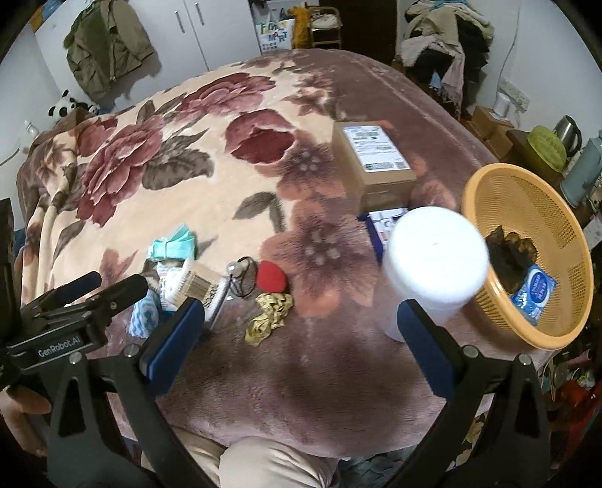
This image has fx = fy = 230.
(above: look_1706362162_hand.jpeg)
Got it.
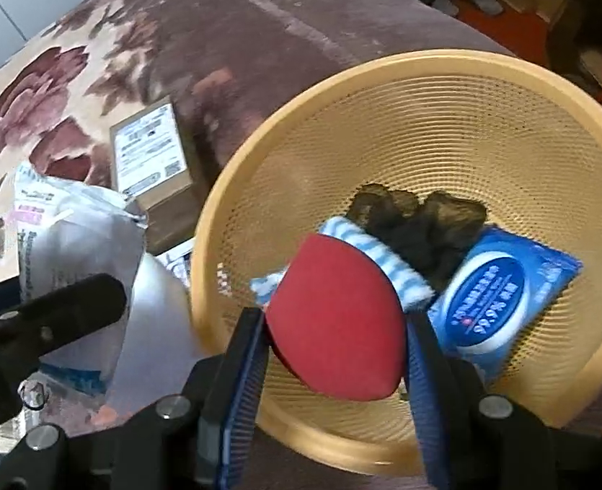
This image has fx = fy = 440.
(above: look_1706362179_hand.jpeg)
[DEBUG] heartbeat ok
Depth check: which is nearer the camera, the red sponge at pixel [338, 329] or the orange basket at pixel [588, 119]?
the red sponge

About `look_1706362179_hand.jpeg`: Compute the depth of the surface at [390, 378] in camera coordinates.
approx. 11.1 centimetres

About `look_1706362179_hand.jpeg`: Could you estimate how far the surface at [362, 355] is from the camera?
approx. 11.3 centimetres

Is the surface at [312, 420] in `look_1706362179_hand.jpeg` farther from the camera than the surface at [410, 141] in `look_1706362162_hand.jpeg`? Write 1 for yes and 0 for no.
0

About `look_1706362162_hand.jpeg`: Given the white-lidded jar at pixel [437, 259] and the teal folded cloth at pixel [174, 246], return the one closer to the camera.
the white-lidded jar

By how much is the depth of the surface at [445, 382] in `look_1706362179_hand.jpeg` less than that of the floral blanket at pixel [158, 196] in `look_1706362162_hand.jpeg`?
39.2 centimetres

